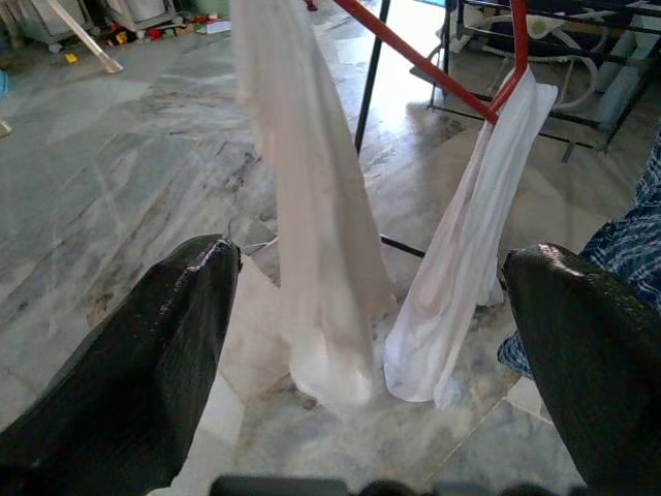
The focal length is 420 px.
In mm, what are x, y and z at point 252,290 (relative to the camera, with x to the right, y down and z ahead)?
(-176, 101, 947)

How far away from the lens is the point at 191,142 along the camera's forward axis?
130.7cm

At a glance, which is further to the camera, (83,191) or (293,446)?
(83,191)

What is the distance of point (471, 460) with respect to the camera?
733 millimetres

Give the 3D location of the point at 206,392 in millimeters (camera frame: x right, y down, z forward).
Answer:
(-24, 29, 82)

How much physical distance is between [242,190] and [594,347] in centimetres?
113.9

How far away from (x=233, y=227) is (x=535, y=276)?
3.362 ft

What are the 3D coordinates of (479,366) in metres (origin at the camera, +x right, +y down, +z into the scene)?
(0.303, 0.244, 0.847)

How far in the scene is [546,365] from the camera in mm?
85

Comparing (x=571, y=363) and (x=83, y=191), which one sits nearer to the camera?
(x=571, y=363)

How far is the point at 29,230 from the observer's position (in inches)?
42.46

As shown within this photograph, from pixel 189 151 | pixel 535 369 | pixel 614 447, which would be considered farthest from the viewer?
pixel 189 151

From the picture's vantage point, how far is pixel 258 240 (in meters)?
1.040

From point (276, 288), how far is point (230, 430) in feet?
1.014

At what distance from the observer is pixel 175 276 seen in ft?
0.236

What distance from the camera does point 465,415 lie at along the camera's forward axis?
0.782m

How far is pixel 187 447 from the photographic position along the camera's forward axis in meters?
0.077

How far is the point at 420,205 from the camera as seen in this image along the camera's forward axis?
1.129 m

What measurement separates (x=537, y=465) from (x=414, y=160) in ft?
2.726

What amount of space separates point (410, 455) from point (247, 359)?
0.356m

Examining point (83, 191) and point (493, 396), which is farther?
point (83, 191)

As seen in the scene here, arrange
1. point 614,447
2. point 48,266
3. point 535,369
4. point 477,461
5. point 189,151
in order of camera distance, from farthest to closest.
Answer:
point 189,151
point 48,266
point 477,461
point 535,369
point 614,447

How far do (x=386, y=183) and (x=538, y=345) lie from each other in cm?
112.1
